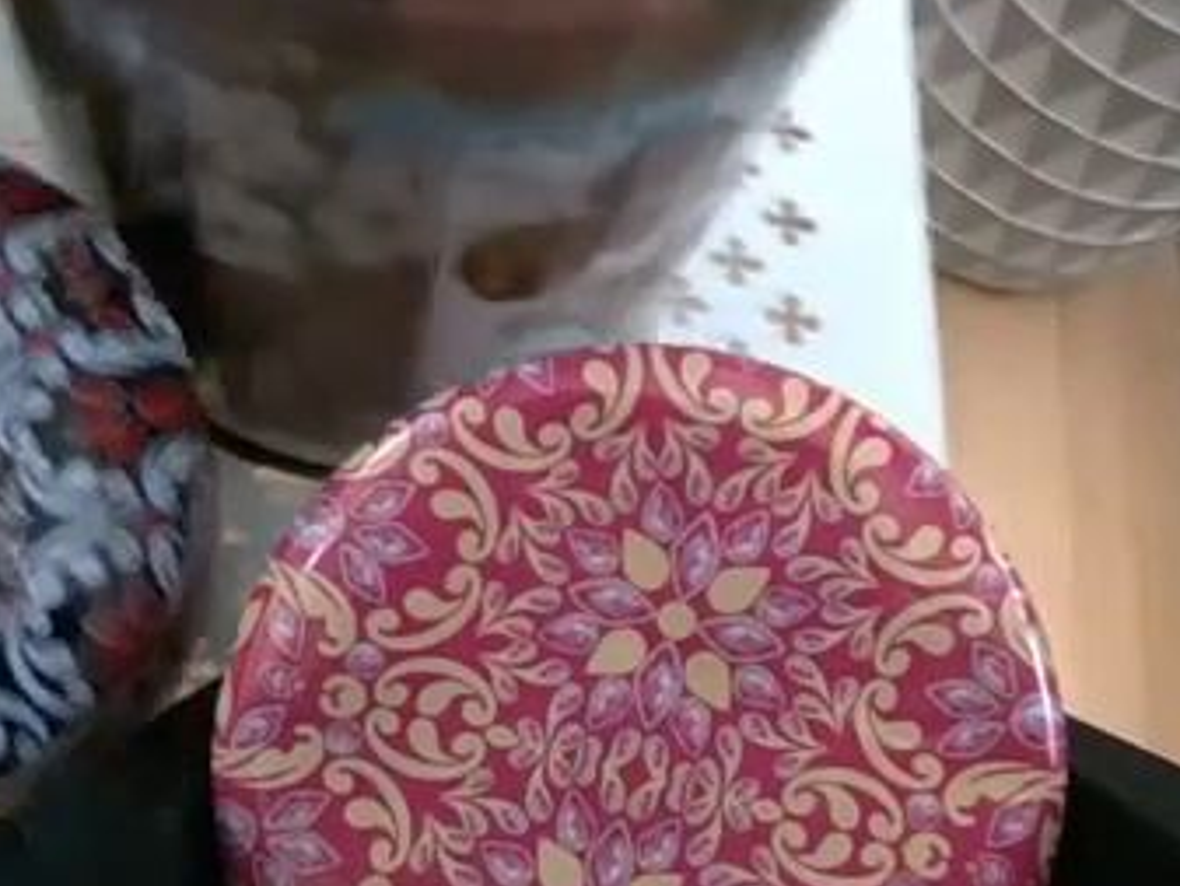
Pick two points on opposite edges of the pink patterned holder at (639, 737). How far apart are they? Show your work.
Real size ≈ 6.0 cm
Edge pixels: (215, 758), (1062, 758)
Size in pixels = 1062 - 215 = 847 px
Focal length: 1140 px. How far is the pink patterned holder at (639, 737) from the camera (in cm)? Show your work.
Distance from the camera = focal length * real size / size in pixels = 1140 * 6.0 / 847 = 8.1 cm
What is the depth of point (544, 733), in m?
0.08
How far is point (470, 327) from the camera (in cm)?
10.3
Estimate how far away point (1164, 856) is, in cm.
7.3
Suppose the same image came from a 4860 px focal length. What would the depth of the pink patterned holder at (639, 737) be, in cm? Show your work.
Distance from the camera = focal length * real size / size in pixels = 4860 * 6.0 / 847 = 34.4 cm
